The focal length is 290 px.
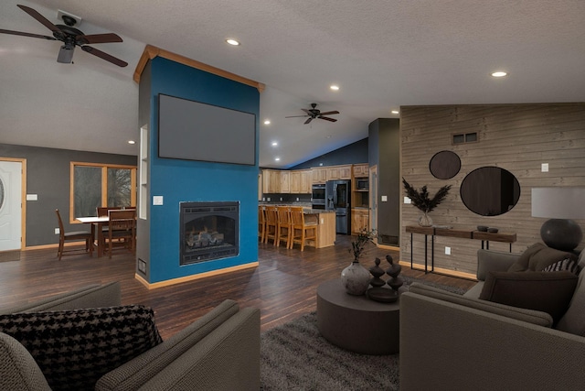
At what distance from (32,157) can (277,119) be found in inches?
212

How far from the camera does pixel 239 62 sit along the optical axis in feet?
12.1

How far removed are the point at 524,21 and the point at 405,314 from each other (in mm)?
2209

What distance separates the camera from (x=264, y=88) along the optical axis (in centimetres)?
496

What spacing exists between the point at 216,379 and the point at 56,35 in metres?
3.63

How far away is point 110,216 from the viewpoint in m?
5.20

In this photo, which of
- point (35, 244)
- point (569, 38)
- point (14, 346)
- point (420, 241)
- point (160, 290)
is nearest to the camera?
point (14, 346)

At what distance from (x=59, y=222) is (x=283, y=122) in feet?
15.9

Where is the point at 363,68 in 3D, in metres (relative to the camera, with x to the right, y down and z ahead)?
(0.82, -1.48, 3.34)

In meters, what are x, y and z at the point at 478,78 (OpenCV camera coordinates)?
(2.07, -1.30, 3.20)

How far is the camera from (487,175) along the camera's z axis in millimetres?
4230

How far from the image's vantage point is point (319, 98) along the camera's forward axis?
200 inches

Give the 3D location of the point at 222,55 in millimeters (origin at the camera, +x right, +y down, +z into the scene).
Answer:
(-862, -1723, 3545)

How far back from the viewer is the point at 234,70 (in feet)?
13.3

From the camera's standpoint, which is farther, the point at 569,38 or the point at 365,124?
the point at 365,124

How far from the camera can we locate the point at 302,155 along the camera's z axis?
9617mm

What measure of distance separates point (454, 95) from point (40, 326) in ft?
15.1

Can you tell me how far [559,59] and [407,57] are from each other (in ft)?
4.16

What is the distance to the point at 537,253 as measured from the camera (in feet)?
7.16

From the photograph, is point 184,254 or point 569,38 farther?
point 184,254

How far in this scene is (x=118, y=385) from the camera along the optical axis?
0.79 metres

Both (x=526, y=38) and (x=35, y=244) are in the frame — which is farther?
(x=35, y=244)

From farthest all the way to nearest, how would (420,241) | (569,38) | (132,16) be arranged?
(420,241)
(132,16)
(569,38)
